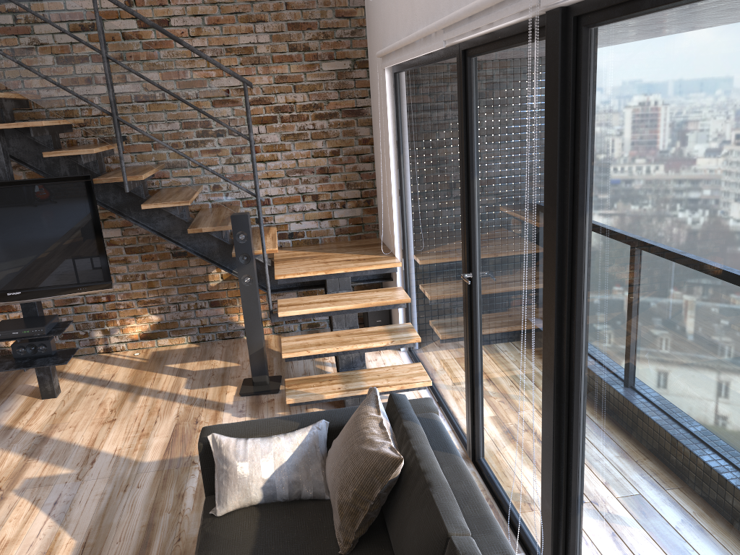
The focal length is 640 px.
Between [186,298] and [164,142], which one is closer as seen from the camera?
[164,142]

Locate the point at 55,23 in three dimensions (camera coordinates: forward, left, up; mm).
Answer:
(3703, 1819, 1525)

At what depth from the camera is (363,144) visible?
5.11 m

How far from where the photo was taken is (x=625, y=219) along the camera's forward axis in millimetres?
1670

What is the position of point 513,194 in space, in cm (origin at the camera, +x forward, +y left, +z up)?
(244, -55, 36)

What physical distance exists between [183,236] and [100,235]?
672mm

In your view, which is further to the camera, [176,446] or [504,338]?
[176,446]

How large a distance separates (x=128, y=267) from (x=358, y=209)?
189 cm

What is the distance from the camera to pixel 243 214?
4027 mm

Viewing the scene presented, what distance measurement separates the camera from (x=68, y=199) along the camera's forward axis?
156 inches

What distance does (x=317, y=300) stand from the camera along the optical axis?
4.36 m

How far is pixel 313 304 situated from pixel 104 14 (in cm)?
258

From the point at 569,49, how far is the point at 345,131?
11.1 feet

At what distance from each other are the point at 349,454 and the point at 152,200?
2.69 meters

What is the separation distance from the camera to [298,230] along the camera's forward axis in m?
5.21

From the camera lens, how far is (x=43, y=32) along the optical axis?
3707mm

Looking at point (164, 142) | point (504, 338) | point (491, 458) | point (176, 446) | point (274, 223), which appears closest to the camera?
point (504, 338)

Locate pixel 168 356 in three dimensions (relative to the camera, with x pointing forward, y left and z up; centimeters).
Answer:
(508, 159, -55)

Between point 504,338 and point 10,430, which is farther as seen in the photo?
point 10,430

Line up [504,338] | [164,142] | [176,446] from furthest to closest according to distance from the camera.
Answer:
1. [164,142]
2. [176,446]
3. [504,338]

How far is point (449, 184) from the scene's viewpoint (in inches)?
129

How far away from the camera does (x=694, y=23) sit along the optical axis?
4.35 feet

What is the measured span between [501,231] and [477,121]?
517 mm
